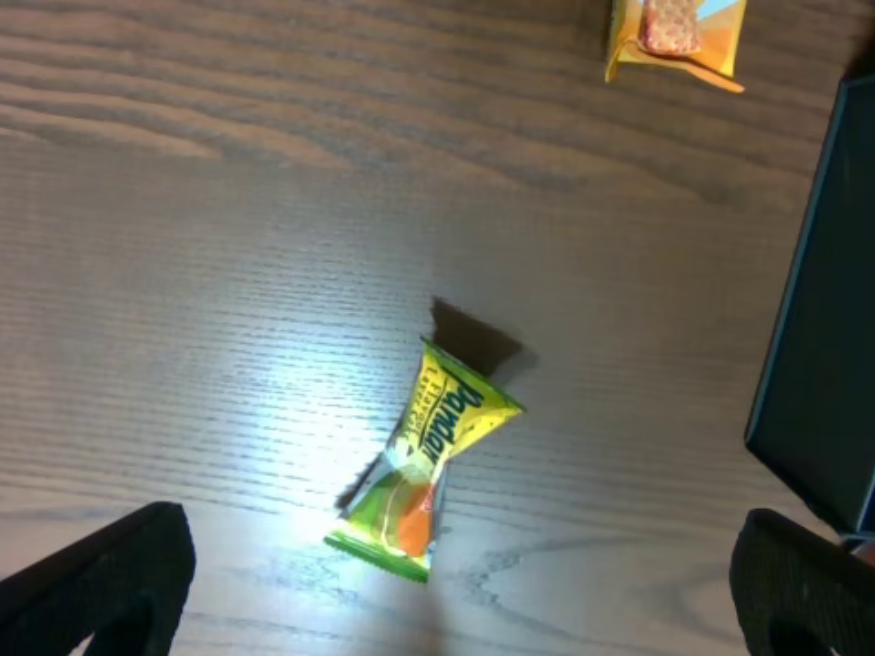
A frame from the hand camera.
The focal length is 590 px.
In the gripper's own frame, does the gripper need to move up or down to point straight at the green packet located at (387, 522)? down
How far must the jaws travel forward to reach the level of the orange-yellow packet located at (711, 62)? approx. 19.0 centimeters
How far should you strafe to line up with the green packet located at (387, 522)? left: 3.3 centimeters
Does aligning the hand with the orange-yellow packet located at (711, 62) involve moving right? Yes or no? yes
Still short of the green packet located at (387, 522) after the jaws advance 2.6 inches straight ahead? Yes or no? yes
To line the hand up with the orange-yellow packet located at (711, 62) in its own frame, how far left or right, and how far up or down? right: 10.3 centimeters, up: 6.4 centimeters
